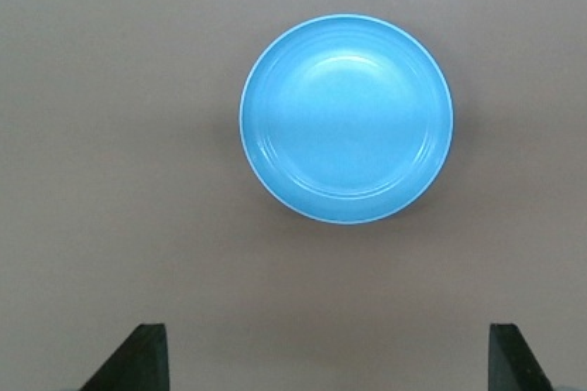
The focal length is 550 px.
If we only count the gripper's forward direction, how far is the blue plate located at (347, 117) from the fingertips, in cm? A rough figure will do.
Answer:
The blue plate located at (347, 117) is 37 centimetres ahead.
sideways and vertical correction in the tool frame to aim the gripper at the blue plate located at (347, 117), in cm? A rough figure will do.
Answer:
To center the blue plate located at (347, 117) on the tool axis, the gripper moves 1 centimetre left and 4 centimetres up.
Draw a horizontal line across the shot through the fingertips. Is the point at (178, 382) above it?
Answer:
No.
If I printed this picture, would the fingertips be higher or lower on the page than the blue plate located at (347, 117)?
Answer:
The fingertips are lower in the picture.
